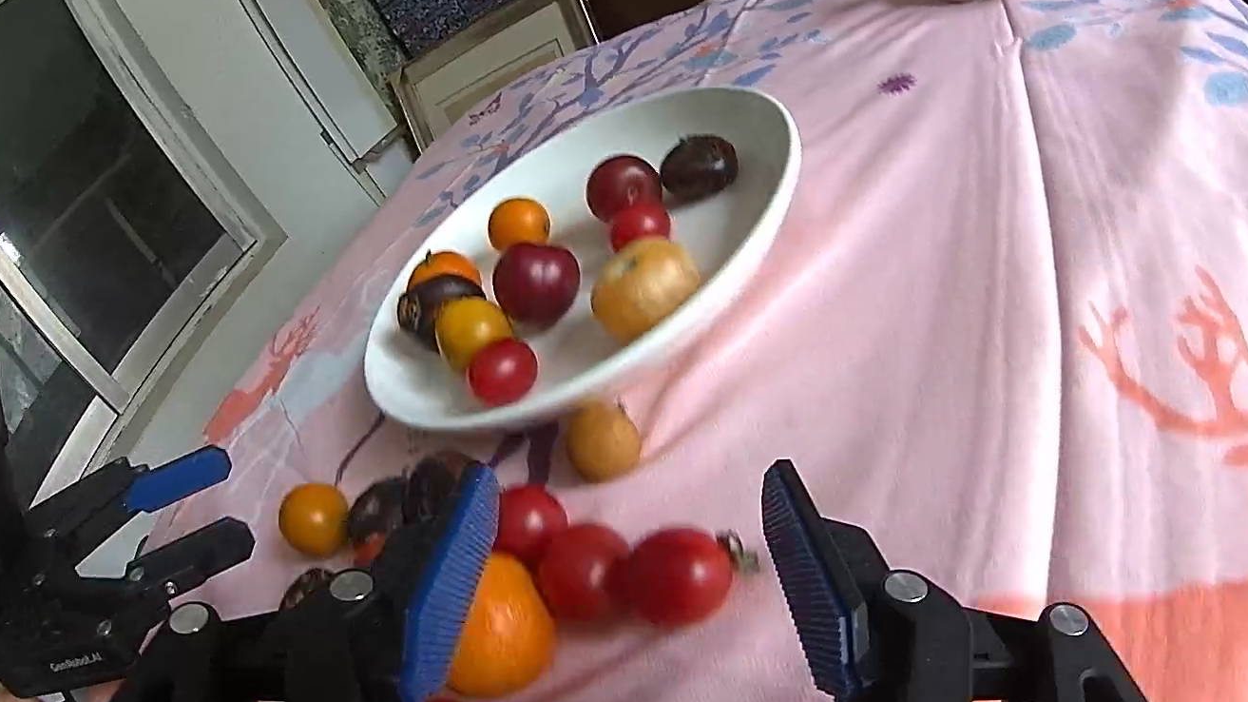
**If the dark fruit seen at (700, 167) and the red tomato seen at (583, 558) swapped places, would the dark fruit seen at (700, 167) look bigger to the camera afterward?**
yes

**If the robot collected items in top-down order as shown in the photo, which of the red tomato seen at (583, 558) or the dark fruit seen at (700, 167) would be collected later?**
the red tomato

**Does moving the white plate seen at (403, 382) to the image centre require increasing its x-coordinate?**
yes

